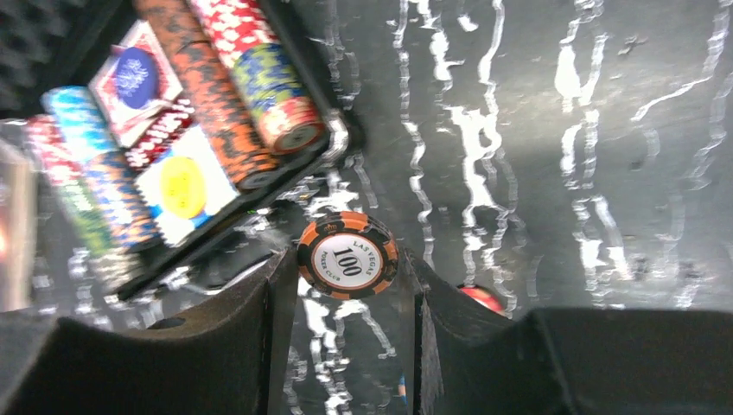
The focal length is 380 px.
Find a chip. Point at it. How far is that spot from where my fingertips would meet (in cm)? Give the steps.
Where the fingertips would meet: at (347, 255), depth ≈ 14.9 cm
Chip: at (347, 246), depth ≈ 14.1 cm
Forward = object depth - fingertip depth = 14.1 - 14.9 = -0.8 cm
Right of the fingertips ≈ 0.0 cm
Down from the fingertips ≈ -0.4 cm
Total distance = √(forward² + right² + down²) = √((-0.8)² + 0.0² + (-0.4)²) = 0.9 cm
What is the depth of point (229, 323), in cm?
7.3
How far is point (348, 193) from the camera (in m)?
0.270
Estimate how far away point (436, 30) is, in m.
0.228
